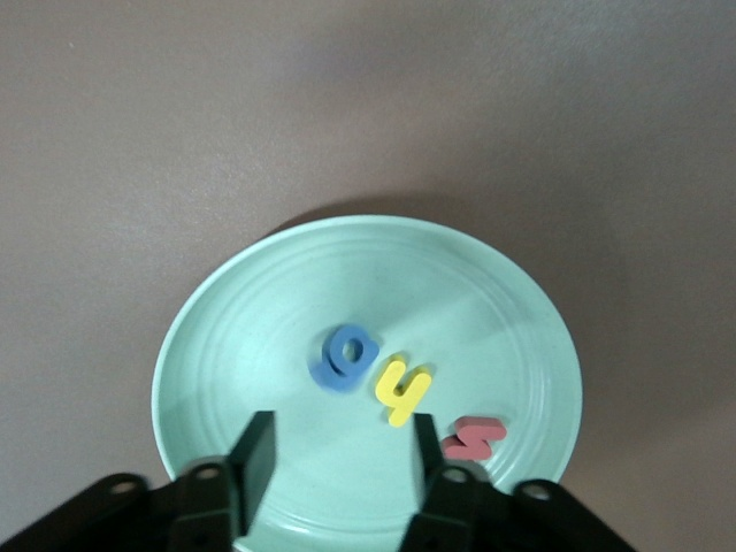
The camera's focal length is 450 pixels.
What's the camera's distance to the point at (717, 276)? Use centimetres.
Approximately 21.7 centimetres.
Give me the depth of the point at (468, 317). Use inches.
About 8.2 inches.
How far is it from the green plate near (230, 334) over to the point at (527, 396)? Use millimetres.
That's roughly 147 millimetres.
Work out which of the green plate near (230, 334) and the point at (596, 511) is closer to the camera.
I'd say the green plate near (230, 334).
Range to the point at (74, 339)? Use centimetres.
21.9 centimetres.
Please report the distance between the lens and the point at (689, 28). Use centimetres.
Looks like 18.3 centimetres.
